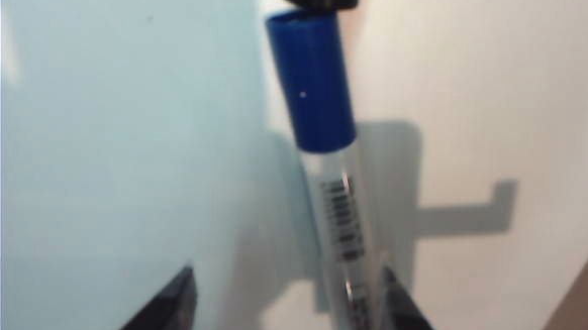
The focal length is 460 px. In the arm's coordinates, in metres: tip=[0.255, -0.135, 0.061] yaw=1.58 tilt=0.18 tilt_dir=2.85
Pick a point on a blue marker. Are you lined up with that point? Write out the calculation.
Blue marker: at (315, 85)
Going straight down, the gripper lands at: (292, 198)
Gap right in the image ≈ 0.006 m
Gap up in the image ≈ 0.036 m
Image right, in the arm's axes = (cos(yaw), sin(yaw)) = (cos(1.58), sin(1.58)) = (-0.009, 1.000)
Image up, in the arm's axes = (-sin(yaw), cos(yaw)) = (-1.000, -0.009)
Move = gap right × image right + gap up × image up = 0.006 × (-0.009, 1.000) + 0.036 × (-1.000, -0.009) = (-0.036, 0.006) m
New position = tip + move = (0.255, -0.135) + (-0.036, 0.006) = (0.219, -0.129) m
Length of the move = √((-0.036)² + 0.006²) = 0.036 m
Lined up (within 0.02 m)? 0.036 ≥ 0.02, so no
